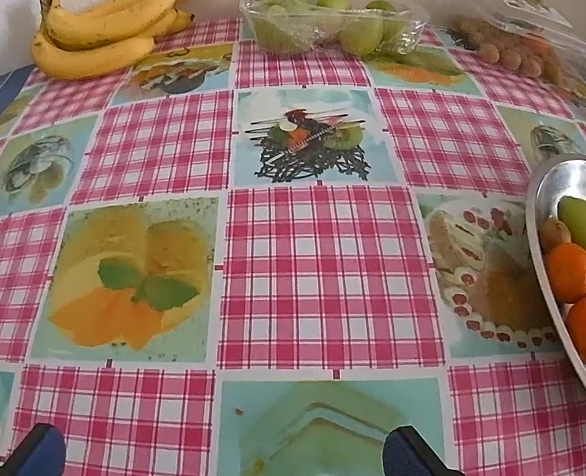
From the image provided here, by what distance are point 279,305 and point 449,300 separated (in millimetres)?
98

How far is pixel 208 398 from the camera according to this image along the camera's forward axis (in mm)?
172

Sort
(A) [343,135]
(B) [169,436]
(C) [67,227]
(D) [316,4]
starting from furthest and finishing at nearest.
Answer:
(D) [316,4]
(A) [343,135]
(C) [67,227]
(B) [169,436]

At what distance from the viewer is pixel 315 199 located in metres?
0.246

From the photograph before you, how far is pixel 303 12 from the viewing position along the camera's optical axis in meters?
0.313

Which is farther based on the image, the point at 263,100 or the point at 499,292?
the point at 263,100

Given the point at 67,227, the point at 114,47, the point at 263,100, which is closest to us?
the point at 67,227

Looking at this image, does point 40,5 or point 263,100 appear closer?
point 263,100

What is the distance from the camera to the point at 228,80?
333 millimetres

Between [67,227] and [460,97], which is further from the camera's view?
[460,97]

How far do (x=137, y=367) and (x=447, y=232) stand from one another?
202mm

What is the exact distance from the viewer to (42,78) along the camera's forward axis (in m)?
0.398

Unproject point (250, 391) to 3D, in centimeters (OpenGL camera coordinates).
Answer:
(-1.9, -7.4, -17.4)

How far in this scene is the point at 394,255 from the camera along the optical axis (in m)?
0.223

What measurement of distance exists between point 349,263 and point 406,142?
0.123 m

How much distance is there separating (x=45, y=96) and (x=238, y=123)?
0.857ft

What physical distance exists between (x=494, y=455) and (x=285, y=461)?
0.109 metres

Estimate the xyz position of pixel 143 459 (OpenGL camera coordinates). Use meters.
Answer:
(-0.070, -0.105, -0.151)

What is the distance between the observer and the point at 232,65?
352 millimetres

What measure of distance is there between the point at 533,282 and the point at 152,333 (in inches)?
9.28

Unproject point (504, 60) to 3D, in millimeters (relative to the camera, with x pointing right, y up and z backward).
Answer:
(260, 222, -377)

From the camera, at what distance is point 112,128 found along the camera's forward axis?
30.3cm

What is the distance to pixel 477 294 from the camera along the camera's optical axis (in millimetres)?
208
